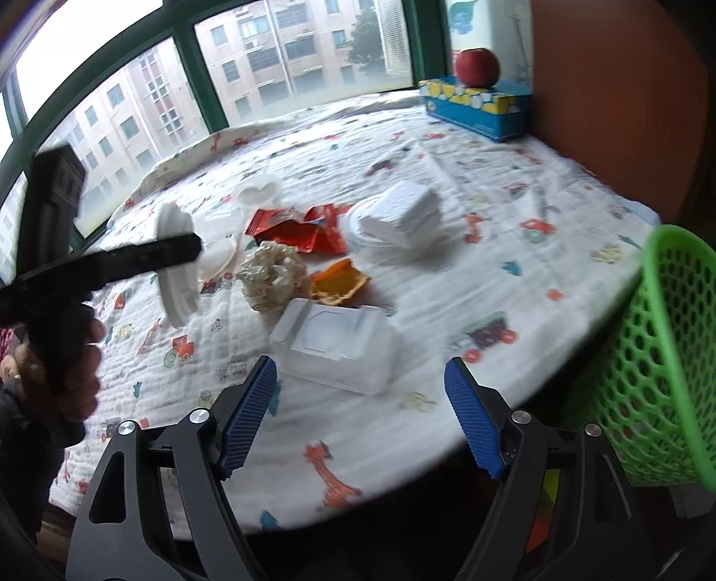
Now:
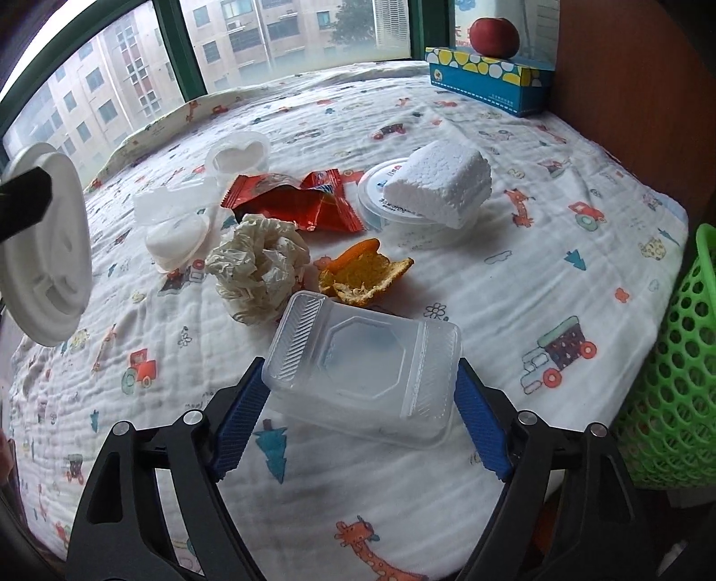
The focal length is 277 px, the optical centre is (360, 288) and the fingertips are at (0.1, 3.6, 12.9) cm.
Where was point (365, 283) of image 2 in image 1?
[339, 291]
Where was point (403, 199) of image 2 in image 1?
[371, 229]
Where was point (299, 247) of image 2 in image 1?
[298, 264]
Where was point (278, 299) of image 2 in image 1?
[282, 297]
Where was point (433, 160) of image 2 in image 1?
[394, 198]
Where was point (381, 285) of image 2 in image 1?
[348, 294]
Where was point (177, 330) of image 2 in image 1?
[211, 321]
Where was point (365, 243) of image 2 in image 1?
[341, 263]
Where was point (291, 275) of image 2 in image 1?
[292, 282]
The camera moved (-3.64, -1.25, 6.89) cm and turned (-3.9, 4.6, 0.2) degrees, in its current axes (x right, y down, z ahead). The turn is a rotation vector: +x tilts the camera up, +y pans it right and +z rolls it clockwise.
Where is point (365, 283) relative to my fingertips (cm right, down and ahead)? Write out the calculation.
Same point in image 1: (339, 291)
Lens distortion: small
Corrected for the turn = (339, 291) rotated by (3.9, -4.6, -0.2) degrees = (316, 272)
Shift in x = 316 − 365 = -49 px
Pixels from centre = 316 − 360 = -44 px
Depth = (focal length × move right − pixels from centre × move ahead) ÷ shift = (277 × (-3.64) − (-44) × 6.89) ÷ (-49) = (-1008.28 − (-303.16)) ÷ (-49) = -705.12 ÷ (-49) = 14.4 cm
Right of the camera = (x − centre x) × depth ÷ focal length = (365 − 360) × 14.4 ÷ 277 = 0.3 cm
Down from the camera = (y − centre y) × depth ÷ focal length = (283 − 288) × 14.4 ÷ 277 = -0.3 cm
From the fingertips = (right, down, depth) − fingertips = (0.3, -0.3, 14.4) − (0.1, 3.6, 12.9) = (0.2, -3.9, 1.5) cm
Would the fingertips close on that exact spot? no
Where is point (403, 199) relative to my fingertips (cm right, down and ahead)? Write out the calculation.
Same point in image 1: (371, 229)
Lens distortion: small
Corrected for the turn = (371, 229) rotated by (3.9, -4.6, -0.2) degrees = (348, 209)
Shift in x = 348 − 403 = -55 px
Pixels from centre = 348 − 360 = -12 px
Depth = (focal length × move right − pixels from centre × move ahead) ÷ shift = (277 × (-3.64) − (-12) × 6.89) ÷ (-55) = (-1008.28 − (-82.68)) ÷ (-55) = -925.6 ÷ (-55) = 16.8 cm
Right of the camera ≈ 2.8 cm
Down from the camera ≈ -5.7 cm
From the fingertips = (right, down, depth) − fingertips = (2.8, -5.7, 16.8) − (0.1, 3.6, 12.9) = (2.7, -9.3, 3.9) cm
Would the fingertips close on that exact spot? no
